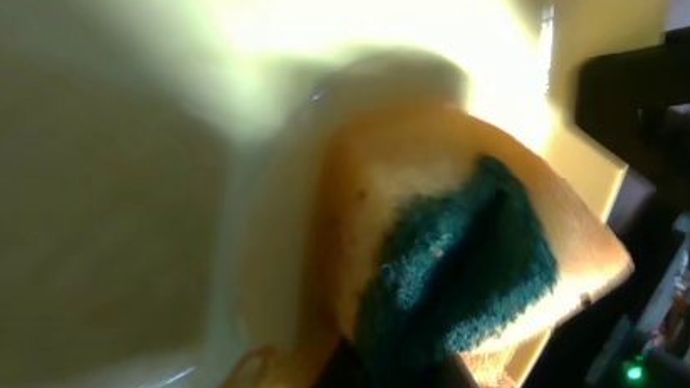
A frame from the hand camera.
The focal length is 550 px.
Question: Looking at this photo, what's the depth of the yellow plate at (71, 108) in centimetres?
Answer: 6.2 cm

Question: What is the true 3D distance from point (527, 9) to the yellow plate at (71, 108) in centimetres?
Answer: 9.0 cm

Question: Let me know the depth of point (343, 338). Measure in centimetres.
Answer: 8.8 cm

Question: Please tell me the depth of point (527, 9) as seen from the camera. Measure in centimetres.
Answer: 11.1 cm

